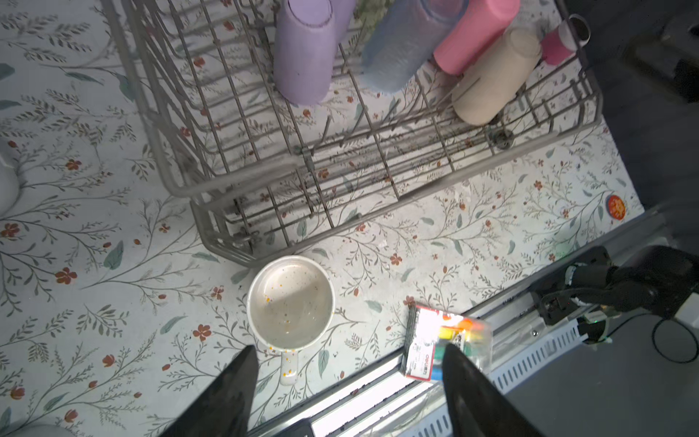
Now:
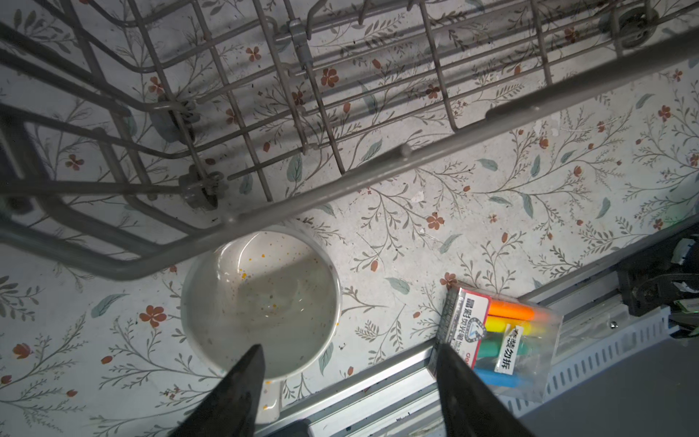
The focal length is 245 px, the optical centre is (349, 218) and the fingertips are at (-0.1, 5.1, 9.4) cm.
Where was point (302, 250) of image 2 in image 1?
[307, 280]
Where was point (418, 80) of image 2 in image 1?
[377, 172]
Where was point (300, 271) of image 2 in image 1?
[305, 296]
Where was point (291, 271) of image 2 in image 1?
[298, 296]
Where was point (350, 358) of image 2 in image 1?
[341, 363]
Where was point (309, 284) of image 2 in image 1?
[312, 305]
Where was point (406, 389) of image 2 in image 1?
[385, 391]
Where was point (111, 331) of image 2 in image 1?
[172, 344]
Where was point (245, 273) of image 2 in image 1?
[268, 298]
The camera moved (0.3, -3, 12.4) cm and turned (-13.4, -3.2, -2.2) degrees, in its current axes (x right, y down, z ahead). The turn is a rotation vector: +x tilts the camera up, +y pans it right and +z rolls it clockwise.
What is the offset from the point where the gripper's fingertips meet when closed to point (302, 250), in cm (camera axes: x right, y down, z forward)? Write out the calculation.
Same point in image 1: (307, 280)
Lens distortion: small, but non-square pixels can throw off triangulation
Estimated depth ≈ 22.7 cm
Right of the camera ≈ -4.4 cm
Down from the camera ≈ 2.7 cm
Offset = (right, down, depth) - fingertips = (-4.4, 2.7, 22.7) - (-0.1, 5.1, 9.4) = (-4.3, -2.4, 13.3) cm
Between the fingers? no
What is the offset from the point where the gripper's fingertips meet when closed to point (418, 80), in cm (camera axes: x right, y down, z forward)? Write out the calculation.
Same point in image 1: (377, 172)
Lens distortion: small, but non-square pixels can throw off triangulation
Estimated depth ≈ 24.5 cm
Right of the camera ≈ 6.8 cm
Down from the camera ≈ -12.9 cm
Offset = (right, down, depth) - fingertips = (6.8, -12.9, 24.5) - (-0.1, 5.1, 9.4) = (6.9, -18.0, 15.1) cm
Between the fingers? no
